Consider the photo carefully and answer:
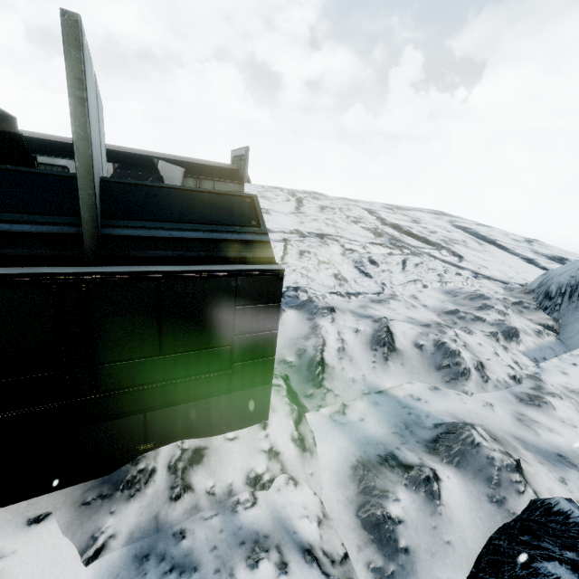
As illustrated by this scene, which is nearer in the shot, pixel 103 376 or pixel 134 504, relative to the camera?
pixel 103 376

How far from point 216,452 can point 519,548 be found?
3887 millimetres

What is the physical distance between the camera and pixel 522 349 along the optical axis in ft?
31.8

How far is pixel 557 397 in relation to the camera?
6820 millimetres

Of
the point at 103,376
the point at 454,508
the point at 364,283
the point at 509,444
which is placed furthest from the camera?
the point at 364,283

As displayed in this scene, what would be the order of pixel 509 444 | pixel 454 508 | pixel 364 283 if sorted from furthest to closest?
pixel 364 283 → pixel 509 444 → pixel 454 508

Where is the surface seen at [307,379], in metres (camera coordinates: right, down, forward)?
(0.38, 1.95, 6.26)

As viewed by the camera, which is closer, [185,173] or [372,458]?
[372,458]

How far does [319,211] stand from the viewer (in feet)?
82.2

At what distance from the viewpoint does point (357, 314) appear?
361 inches

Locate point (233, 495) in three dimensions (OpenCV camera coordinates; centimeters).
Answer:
(-74, 274, 385)

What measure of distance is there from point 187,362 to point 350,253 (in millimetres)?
13115

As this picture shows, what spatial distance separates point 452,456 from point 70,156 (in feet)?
53.8

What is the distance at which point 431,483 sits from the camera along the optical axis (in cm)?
408

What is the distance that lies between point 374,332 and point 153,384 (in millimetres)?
5811

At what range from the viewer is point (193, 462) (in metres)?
3.95

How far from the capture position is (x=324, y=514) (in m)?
3.96

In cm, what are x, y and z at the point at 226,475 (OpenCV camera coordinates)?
(-87, 257, 400)

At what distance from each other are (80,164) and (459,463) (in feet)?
20.7

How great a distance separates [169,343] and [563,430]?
7.77 m

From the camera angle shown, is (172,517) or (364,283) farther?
(364,283)

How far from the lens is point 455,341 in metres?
7.93

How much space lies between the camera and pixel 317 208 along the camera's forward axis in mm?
26328
